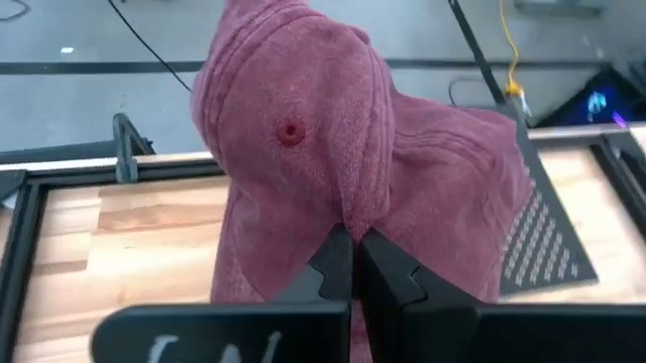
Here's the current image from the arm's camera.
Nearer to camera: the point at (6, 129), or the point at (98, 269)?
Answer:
the point at (98, 269)
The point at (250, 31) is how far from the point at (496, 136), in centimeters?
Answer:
approx. 10.5 cm
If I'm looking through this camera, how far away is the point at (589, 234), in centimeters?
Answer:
approx. 50.6 cm
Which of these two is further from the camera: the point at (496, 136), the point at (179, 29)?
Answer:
the point at (179, 29)
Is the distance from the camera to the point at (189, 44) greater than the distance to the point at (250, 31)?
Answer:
yes
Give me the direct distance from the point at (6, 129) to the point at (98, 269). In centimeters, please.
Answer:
approx. 145.4 cm
